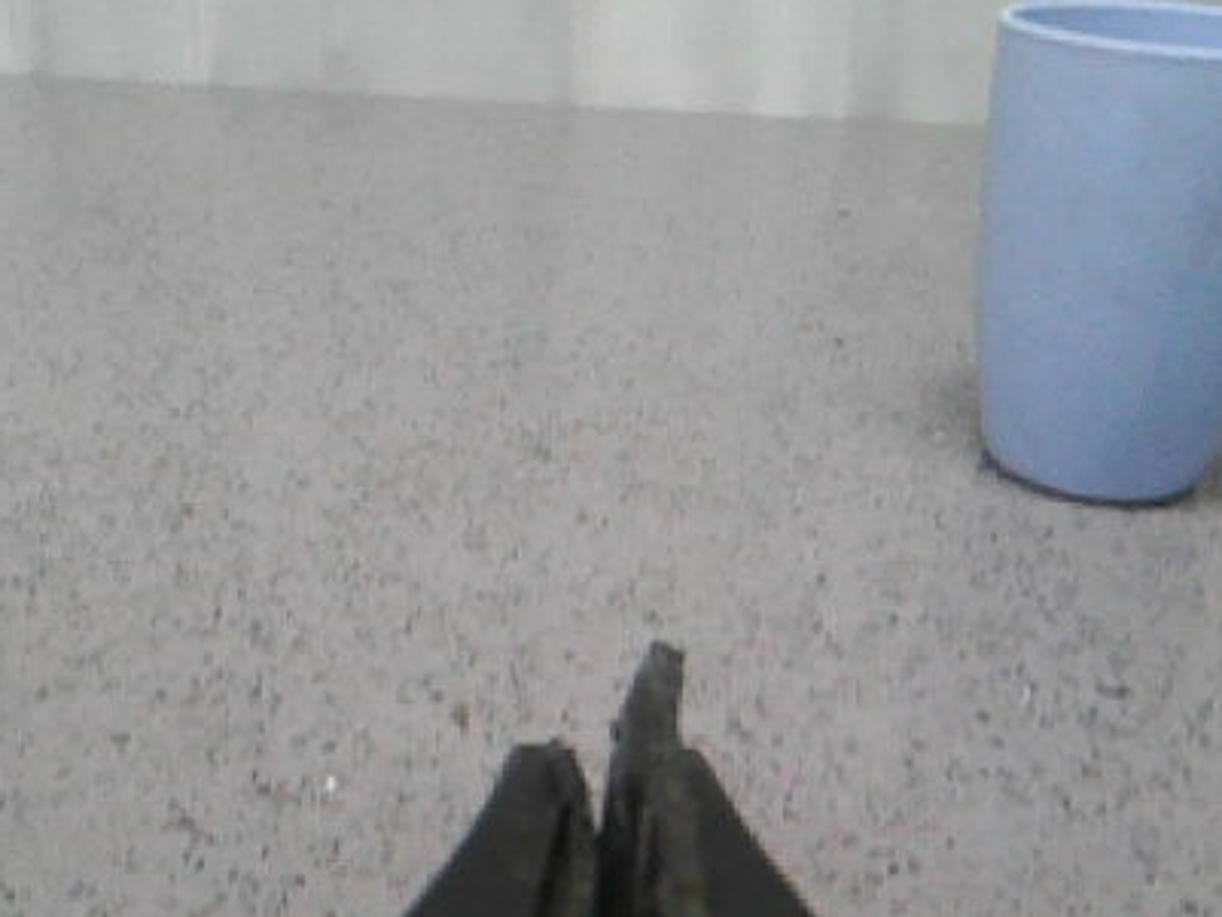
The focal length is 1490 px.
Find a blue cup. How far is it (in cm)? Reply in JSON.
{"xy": [1162, 138], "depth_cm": 31.0}
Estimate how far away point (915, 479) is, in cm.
37.0
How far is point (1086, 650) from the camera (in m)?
0.299
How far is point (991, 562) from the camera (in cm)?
33.3
